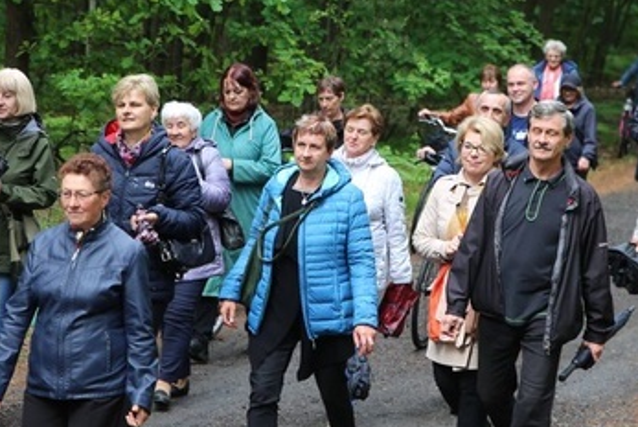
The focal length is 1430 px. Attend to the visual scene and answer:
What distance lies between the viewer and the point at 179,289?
347 inches

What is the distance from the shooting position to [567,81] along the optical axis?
44.6 feet

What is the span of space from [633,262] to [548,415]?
945 millimetres

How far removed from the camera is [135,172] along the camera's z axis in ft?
26.4

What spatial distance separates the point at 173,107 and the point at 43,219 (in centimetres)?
486

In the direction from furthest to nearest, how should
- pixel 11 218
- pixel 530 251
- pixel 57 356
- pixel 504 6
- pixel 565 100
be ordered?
1. pixel 504 6
2. pixel 565 100
3. pixel 11 218
4. pixel 530 251
5. pixel 57 356

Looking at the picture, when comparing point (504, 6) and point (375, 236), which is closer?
point (375, 236)

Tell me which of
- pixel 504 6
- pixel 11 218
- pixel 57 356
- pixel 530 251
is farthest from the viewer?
pixel 504 6

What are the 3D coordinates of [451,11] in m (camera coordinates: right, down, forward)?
(1.94, -2.95, 20.88)

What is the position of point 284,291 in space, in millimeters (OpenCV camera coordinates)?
(-175, 393, 7245)

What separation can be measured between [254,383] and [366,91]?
12.9 m

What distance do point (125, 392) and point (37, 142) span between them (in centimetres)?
250

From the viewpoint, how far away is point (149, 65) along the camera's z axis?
53.0ft

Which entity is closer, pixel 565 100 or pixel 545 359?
pixel 545 359

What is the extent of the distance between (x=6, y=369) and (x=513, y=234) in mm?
2508

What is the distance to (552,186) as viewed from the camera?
275 inches

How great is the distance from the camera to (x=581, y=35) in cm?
3199

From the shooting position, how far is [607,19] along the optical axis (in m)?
35.0

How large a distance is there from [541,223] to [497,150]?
3.36 feet

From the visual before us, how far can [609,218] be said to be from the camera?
18.3 meters

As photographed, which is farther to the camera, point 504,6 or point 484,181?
point 504,6

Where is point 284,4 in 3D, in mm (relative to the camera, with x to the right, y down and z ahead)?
(-342, -2045, 13983)

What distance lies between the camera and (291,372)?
34.2 ft
